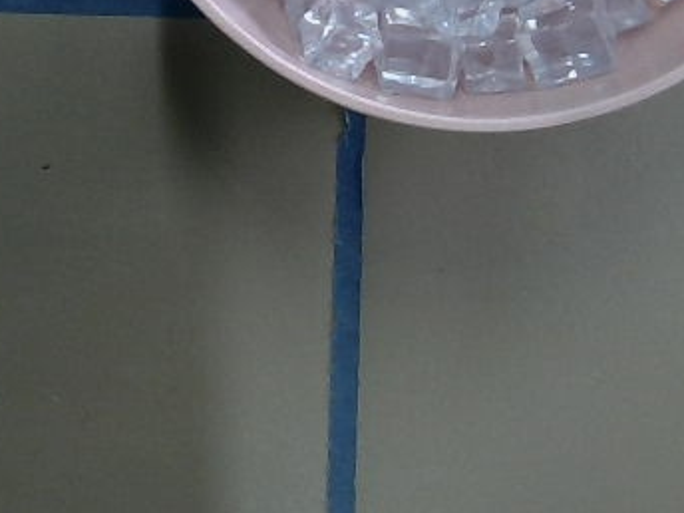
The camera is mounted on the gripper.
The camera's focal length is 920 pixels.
| pixel [12, 430] depth from viewpoint | 341 mm |
| pixel [32, 72] distance from lens | 329 mm |
| depth reading for pixel [118, 237] | 335 mm |
| pixel [472, 173] camera depth | 334 mm |
| estimated depth of pixel [166, 450] | 342 mm |
| pixel [150, 402] depth estimate | 341 mm |
| pixel [88, 195] depth | 333 mm |
